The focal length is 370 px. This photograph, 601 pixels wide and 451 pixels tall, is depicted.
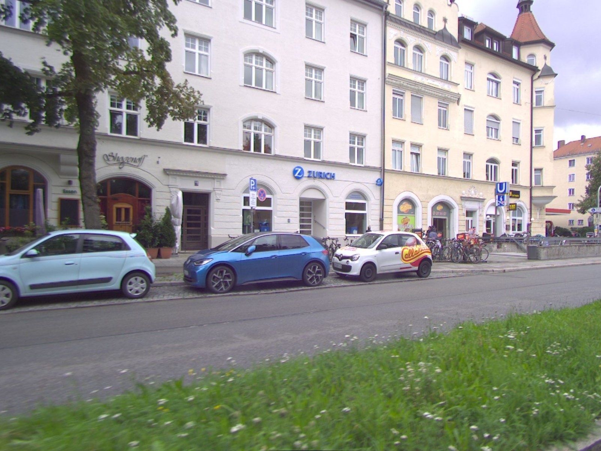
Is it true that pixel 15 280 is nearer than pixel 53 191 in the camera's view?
Yes

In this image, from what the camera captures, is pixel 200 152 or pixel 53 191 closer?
pixel 53 191

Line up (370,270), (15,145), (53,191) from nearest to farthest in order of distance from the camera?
(370,270) → (15,145) → (53,191)

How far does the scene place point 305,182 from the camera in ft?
72.4

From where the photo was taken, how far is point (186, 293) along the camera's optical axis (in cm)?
912

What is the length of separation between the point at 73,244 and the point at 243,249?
3798 mm

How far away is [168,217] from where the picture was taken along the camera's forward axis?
55.8 feet

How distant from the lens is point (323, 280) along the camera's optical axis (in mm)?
11343

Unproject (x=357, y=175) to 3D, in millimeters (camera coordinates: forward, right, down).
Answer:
(24034, 3702, -3146)

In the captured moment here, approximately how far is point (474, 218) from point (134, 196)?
83.1ft

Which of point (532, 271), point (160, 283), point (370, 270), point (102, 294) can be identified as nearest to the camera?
point (102, 294)

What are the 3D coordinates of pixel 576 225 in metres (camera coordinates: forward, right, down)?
(69.60, 52.77, -0.01)

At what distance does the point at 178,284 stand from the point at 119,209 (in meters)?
8.81

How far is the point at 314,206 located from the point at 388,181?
18.5ft

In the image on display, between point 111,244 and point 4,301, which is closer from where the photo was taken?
point 4,301

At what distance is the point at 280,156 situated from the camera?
21.2m

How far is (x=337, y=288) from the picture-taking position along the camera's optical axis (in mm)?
10021

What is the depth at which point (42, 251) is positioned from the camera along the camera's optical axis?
25.6ft

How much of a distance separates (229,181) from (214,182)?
83cm

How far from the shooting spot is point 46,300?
815cm

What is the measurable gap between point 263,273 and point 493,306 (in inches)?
221

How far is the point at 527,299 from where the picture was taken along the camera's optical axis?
312 inches

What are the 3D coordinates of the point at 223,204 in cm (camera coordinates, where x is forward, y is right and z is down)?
(1968, -407, -108)
